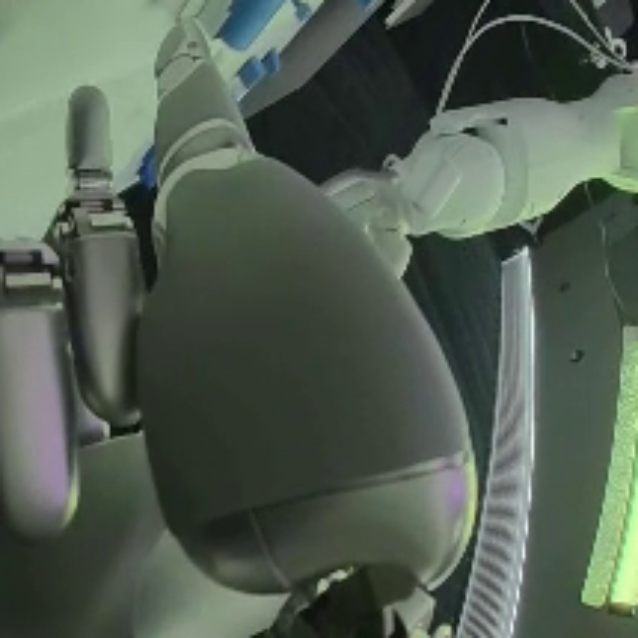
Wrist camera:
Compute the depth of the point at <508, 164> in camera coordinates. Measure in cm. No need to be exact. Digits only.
40
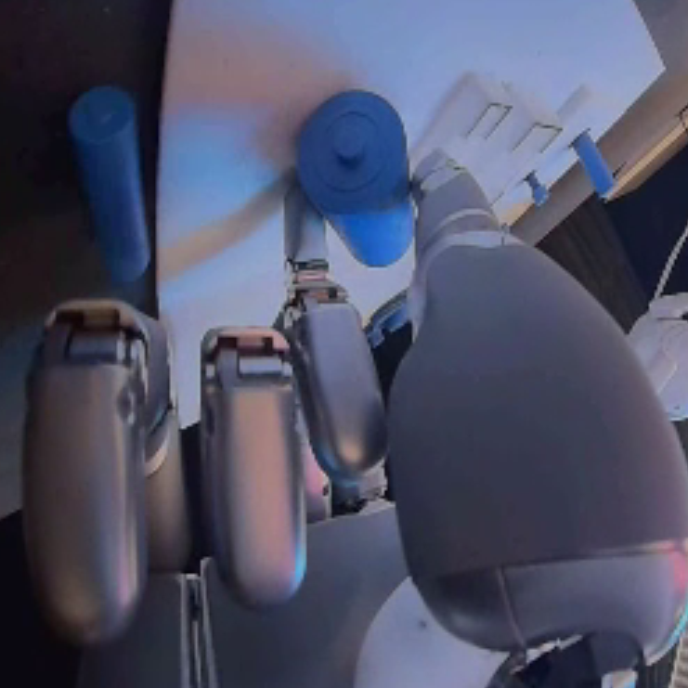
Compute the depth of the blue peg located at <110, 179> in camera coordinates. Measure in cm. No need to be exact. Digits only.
8
